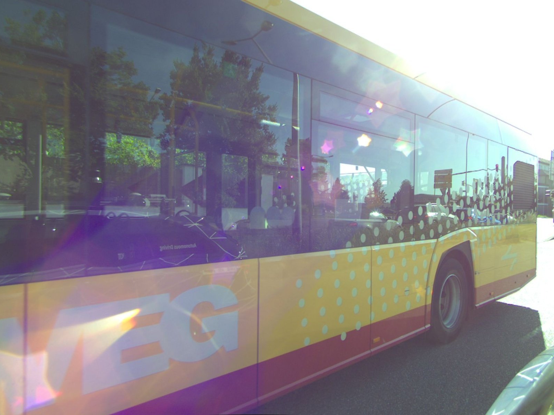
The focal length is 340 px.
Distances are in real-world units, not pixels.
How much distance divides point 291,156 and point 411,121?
1.69 meters

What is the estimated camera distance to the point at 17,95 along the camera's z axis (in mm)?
2847

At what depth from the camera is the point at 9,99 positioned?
2.54 metres

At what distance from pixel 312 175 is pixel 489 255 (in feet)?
11.3

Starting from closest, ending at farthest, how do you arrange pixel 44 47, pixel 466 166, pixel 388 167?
pixel 44 47, pixel 466 166, pixel 388 167

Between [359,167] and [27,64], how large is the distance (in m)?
6.09

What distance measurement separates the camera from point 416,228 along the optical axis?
3.31m

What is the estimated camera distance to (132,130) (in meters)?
3.94

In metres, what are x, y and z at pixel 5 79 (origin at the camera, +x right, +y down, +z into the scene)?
(-2.31, -1.05, 2.76)

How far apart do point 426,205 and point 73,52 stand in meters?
3.65

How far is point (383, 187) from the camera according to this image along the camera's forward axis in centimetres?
462

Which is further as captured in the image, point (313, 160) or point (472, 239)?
point (472, 239)

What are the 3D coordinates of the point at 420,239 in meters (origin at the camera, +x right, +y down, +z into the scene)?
(1.40, 0.30, 3.50)

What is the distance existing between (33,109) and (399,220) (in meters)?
3.73

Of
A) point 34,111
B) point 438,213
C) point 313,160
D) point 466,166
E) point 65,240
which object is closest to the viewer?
point 313,160

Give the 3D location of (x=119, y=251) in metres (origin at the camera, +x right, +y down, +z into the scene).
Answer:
(-1.86, 0.50, 3.92)

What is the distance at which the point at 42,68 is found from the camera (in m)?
2.04

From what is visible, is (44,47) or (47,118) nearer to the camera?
(44,47)

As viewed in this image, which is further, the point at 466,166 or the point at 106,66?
the point at 466,166

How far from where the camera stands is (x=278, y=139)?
15.9 ft

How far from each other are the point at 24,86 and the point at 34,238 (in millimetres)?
1426

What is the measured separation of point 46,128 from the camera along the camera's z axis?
3.39 meters

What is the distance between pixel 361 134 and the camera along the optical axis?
5.93 metres
